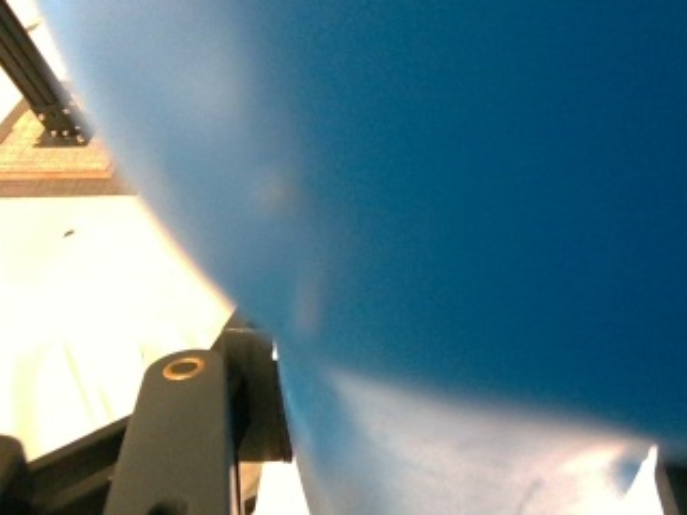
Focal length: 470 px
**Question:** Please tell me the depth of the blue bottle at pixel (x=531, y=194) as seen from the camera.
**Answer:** About 4.4 cm.

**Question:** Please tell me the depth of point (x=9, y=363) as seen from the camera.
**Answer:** About 33.9 cm.

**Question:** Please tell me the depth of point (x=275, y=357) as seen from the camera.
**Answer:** About 8.0 cm.

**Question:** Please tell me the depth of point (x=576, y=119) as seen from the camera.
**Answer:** About 4.0 cm.

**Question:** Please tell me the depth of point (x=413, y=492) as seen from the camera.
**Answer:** About 7.7 cm.

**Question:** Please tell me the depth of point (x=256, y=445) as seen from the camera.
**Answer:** About 8.6 cm.

